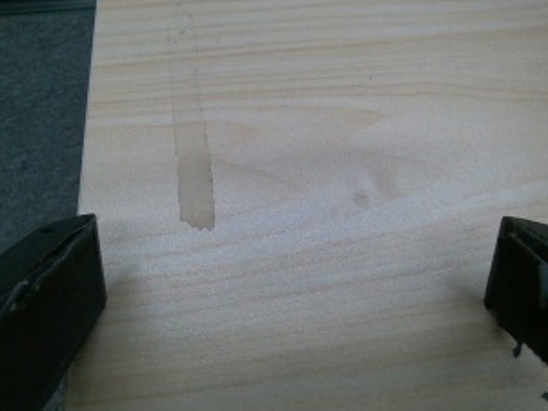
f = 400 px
The additional distance from the camera to point 11,86, beyond point 86,190, is 83.5 centimeters.
Measured point to point, the faint stain seen at 193,188 and point 86,190 are 3.0 centimeters apart.
From the lens, the faint stain seen at 193,188 is about 11.0 centimeters away.
The image puts point 319,273 at a depth of 10.0 centimeters.
